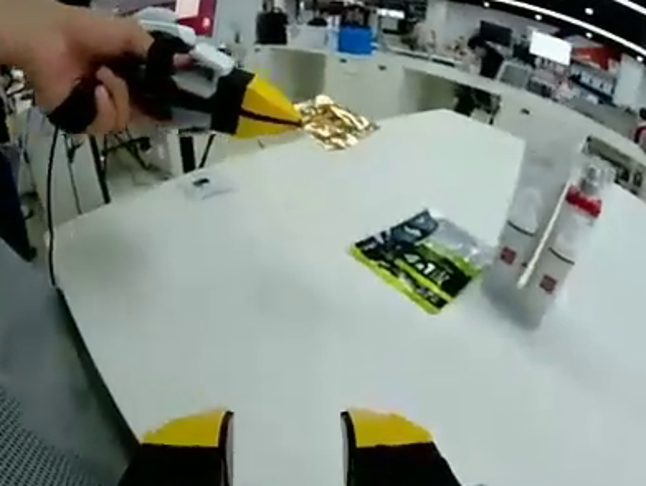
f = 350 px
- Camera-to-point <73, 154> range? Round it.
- 69cm
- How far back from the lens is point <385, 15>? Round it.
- 484cm
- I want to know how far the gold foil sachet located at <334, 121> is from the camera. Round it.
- 27cm
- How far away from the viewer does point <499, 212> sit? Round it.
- 49cm
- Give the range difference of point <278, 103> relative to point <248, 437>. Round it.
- 5cm
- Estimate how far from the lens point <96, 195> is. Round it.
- 146cm
